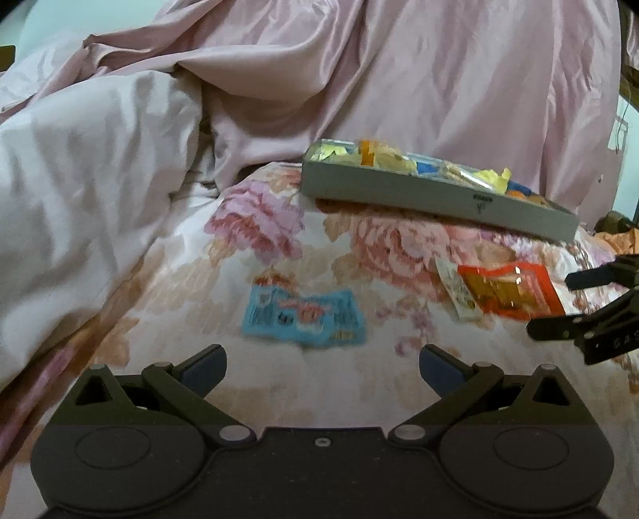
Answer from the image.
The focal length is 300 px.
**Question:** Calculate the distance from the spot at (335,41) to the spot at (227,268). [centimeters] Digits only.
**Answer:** 39.2

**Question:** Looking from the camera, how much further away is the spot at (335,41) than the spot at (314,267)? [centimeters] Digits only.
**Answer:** 7.9

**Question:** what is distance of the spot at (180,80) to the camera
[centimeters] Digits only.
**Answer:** 24.5

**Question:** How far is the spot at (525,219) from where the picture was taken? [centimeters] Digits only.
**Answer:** 26.8

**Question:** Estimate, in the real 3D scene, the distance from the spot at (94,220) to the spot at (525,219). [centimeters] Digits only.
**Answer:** 39.8

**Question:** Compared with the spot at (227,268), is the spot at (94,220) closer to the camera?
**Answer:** yes

